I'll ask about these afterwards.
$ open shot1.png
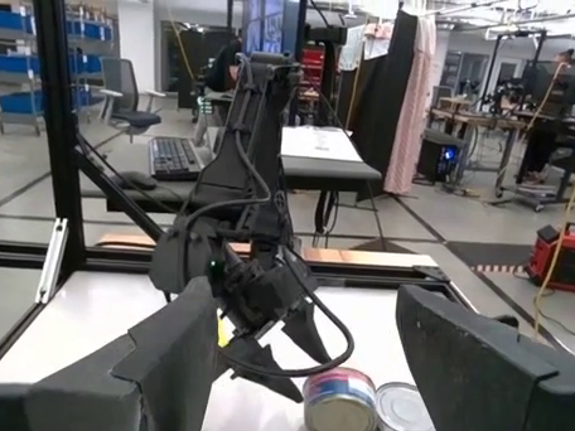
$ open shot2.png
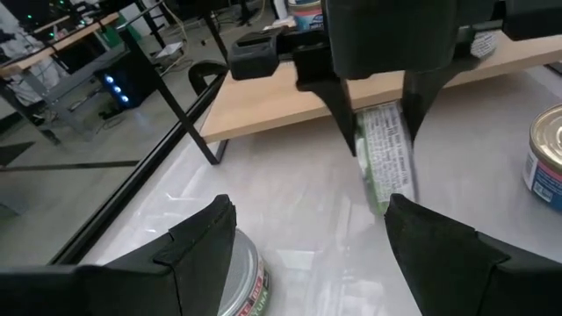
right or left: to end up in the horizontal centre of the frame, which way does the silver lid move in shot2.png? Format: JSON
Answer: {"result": "left"}
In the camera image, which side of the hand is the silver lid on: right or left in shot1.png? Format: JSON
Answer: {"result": "right"}
